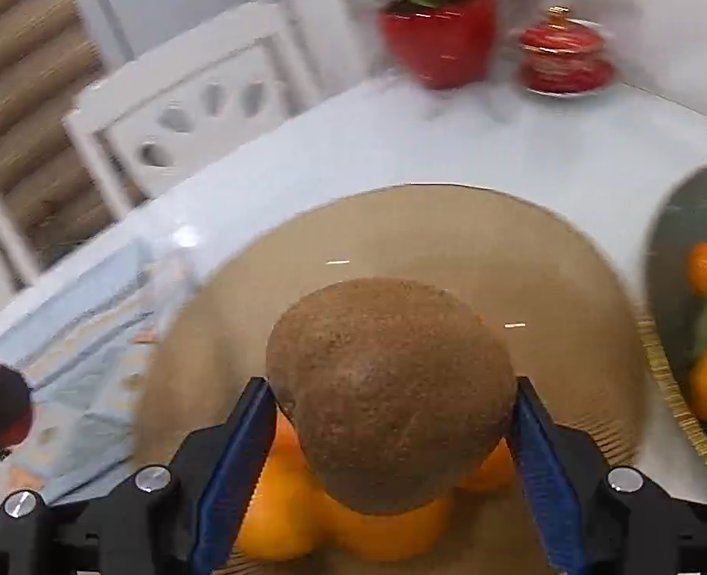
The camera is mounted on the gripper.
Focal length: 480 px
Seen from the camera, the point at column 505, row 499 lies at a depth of 8.3 inches.
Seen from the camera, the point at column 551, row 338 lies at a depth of 9.9 inches.
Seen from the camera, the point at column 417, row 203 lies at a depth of 12.1 inches.
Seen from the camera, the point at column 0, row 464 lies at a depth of 13.0 inches.
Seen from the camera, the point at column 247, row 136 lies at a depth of 27.5 inches.
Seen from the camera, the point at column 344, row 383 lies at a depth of 3.7 inches.
